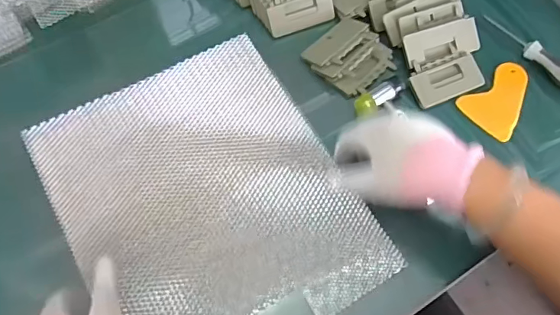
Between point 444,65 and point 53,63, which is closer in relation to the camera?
point 444,65

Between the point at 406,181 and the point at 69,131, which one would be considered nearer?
the point at 406,181

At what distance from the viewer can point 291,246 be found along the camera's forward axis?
0.500m

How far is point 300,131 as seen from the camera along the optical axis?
1.788ft

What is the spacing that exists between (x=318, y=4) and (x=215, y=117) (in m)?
0.194

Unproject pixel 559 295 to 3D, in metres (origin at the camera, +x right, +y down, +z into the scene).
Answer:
(0.232, 0.114, 0.394)

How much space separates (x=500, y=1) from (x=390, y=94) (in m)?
0.307

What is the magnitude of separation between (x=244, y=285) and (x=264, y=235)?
0.175ft

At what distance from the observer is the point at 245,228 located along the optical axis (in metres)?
0.509

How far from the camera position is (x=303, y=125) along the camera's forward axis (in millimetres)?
547

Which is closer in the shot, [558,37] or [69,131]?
[69,131]

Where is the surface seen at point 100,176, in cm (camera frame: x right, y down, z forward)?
(-19.0, 2.0, 52.6)

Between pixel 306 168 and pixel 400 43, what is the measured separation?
19.7cm

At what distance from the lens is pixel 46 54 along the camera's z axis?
2.310 feet

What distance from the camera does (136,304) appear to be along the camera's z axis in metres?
0.472

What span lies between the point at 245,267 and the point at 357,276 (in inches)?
4.39

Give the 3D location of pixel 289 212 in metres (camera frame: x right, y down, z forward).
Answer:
(0.011, 0.058, 0.512)

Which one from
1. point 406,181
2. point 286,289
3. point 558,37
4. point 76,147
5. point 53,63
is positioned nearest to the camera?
point 406,181

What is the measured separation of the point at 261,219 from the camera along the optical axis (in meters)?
0.512

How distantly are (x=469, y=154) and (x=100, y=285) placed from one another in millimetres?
342

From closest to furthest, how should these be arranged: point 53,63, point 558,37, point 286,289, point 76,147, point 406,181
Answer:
point 406,181
point 286,289
point 76,147
point 558,37
point 53,63

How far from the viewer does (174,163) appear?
0.535m

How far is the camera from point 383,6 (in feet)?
1.927
